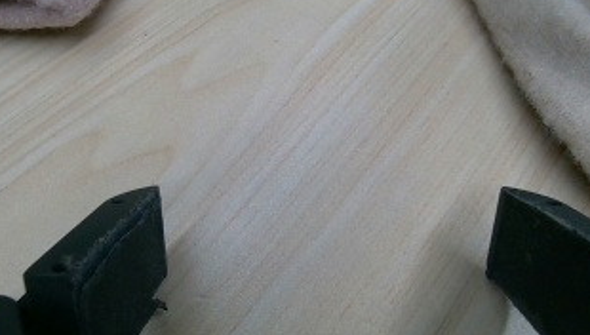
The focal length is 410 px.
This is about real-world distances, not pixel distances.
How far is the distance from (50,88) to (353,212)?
0.102 meters

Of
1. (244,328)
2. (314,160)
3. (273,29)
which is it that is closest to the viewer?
(244,328)

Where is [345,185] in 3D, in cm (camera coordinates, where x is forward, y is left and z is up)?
(11.4, -1.4, -0.5)

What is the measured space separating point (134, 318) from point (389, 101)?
9.3 centimetres

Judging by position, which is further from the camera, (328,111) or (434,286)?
(328,111)

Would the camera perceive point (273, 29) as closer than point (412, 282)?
No

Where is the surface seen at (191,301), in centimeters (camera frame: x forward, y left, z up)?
(9.8, 2.5, -3.2)

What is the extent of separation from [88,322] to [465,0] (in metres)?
0.155

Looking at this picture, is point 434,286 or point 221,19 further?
point 221,19

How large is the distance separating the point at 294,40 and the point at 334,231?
69mm

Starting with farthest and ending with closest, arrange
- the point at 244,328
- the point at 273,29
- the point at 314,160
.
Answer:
1. the point at 273,29
2. the point at 314,160
3. the point at 244,328

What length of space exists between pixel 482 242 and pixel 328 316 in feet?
0.146

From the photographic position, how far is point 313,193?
0.113 meters

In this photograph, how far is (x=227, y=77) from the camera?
0.438ft

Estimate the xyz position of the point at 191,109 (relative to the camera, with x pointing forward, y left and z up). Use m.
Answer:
(0.127, 0.032, 0.018)

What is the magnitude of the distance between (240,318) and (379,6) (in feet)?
0.382

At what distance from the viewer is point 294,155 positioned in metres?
0.119

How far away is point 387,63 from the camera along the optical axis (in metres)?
0.136

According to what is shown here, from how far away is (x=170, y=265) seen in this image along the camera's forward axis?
0.335 ft

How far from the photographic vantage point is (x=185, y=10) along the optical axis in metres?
0.149

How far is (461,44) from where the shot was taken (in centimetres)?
14.1

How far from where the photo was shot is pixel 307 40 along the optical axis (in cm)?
14.2

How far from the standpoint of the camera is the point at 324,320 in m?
0.096
